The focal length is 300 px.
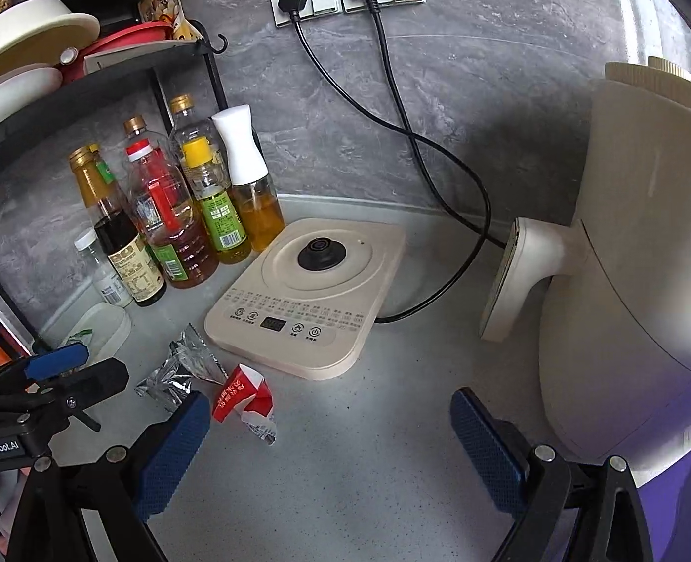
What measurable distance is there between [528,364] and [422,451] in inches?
4.87

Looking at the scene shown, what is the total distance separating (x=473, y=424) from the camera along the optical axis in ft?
0.278

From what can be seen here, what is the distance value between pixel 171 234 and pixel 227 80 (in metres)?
0.233

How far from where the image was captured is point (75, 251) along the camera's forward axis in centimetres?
33.1

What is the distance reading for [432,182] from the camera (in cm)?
33.0

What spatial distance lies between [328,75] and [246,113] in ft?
0.347

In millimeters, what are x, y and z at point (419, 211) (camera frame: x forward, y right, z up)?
(357, 90, 85)

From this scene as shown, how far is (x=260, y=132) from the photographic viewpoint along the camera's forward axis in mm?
383

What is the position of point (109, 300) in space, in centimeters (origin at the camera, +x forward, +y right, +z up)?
(35.7, -35.4, -2.3)

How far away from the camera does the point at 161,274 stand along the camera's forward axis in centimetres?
38.9

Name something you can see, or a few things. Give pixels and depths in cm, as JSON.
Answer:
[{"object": "red wrapper", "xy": [245, 398], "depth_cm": 23.7}, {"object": "foil", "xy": [181, 370], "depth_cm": 23.0}]

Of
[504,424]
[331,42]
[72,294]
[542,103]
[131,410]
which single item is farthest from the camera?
[72,294]

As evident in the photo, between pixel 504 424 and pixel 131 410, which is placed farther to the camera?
pixel 131 410

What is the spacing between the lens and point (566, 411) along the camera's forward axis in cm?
15.6

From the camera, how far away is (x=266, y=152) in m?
0.403

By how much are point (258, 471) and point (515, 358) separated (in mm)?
237

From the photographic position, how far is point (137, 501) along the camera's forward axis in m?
0.045

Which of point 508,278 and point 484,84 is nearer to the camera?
point 508,278
